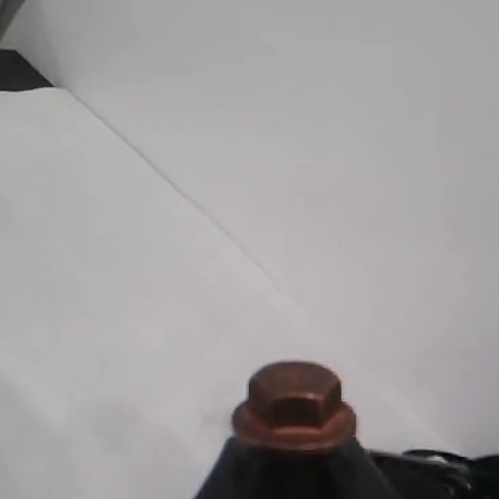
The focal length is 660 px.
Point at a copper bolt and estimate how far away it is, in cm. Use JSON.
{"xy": [293, 411], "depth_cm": 10.7}
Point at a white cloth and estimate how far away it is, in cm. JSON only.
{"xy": [67, 329], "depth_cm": 46.1}
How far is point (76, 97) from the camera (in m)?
0.703
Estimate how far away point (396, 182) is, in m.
0.593
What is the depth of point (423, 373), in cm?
65.2
